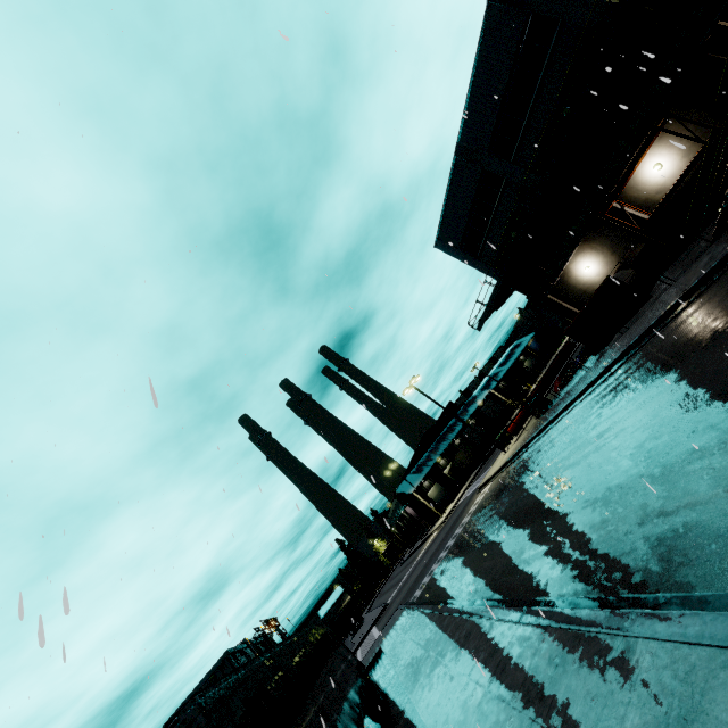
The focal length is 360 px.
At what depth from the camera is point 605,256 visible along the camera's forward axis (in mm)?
23844

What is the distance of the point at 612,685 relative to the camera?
3.97 meters

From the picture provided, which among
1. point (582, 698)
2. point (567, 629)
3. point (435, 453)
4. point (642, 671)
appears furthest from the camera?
point (435, 453)

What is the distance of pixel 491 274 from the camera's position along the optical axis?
30.5m

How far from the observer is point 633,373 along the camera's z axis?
41.1 ft

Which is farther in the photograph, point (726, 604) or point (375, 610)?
point (375, 610)

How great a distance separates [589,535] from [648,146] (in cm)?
2125

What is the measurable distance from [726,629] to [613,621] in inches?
65.7

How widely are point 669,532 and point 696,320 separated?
7863 mm

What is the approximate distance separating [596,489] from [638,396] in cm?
352

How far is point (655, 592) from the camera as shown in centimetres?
474

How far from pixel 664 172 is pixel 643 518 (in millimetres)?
21421

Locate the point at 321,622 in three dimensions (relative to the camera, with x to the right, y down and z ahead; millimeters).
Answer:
(-1968, 11942, 16797)

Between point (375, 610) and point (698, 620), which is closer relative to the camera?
point (698, 620)

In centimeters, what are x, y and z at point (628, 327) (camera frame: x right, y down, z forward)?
(1334, -186, 1836)

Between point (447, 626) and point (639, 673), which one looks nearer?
point (639, 673)

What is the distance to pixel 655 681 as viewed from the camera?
3.52m

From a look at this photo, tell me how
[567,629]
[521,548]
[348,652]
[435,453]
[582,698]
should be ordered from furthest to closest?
[435,453] > [348,652] > [521,548] > [567,629] > [582,698]

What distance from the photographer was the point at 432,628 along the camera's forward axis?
1323cm

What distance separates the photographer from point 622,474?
796cm

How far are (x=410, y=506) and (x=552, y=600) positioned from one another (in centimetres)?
5676

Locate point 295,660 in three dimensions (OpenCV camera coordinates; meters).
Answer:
(-1.77, 7.60, 9.34)

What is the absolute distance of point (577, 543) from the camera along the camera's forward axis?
7.79 metres
